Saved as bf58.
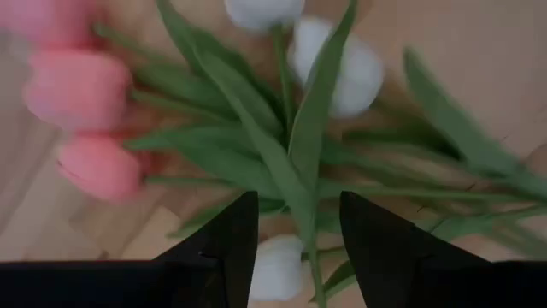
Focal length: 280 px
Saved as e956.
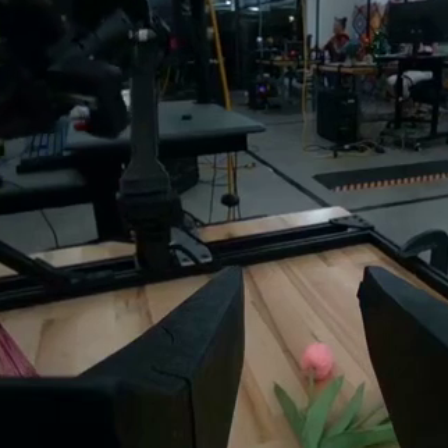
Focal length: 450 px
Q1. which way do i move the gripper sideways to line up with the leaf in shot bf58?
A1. Right.

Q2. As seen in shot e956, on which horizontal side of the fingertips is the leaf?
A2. Right.

